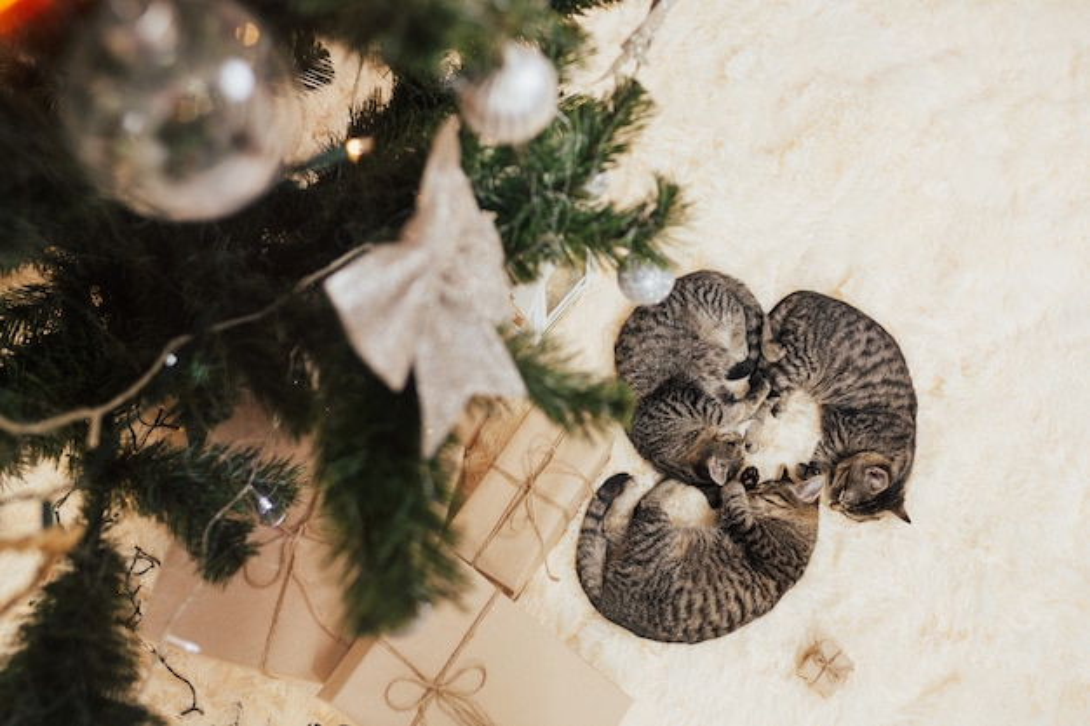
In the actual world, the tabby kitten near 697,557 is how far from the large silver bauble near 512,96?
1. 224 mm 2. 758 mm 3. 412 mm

2

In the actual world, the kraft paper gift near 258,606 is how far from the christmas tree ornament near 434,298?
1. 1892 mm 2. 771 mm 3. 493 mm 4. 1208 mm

3

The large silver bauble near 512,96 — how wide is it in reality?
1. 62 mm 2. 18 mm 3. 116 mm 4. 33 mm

1

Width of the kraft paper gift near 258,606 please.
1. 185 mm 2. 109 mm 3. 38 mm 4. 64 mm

1

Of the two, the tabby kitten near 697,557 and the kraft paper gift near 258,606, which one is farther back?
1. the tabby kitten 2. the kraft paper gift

1

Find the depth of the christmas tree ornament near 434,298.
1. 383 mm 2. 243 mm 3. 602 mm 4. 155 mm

3

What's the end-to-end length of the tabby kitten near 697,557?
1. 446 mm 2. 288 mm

2

